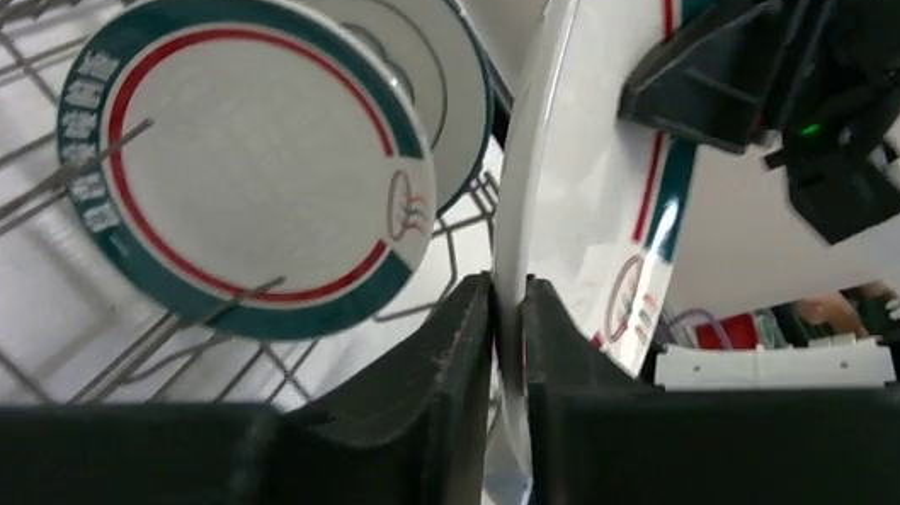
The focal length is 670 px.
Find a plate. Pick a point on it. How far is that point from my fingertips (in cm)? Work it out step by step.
Where the fingertips would meet: pixel (505, 289), depth: about 14.9 cm
Plate: pixel (278, 167), depth: about 36.3 cm
Forward = object depth - fingertip depth = 36.3 - 14.9 = 21.4 cm
Right of the fingertips: about -13.4 cm
Down from the fingertips: about -4.0 cm
Distance = sqrt(forward^2 + right^2 + down^2) = sqrt(21.4^2 + (-13.4)^2 + (-4.0)^2) = 25.6 cm
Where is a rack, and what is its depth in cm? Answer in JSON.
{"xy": [65, 320], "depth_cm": 36.8}
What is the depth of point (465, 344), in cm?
10.5
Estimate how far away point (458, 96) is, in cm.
42.6
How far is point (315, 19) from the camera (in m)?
0.312
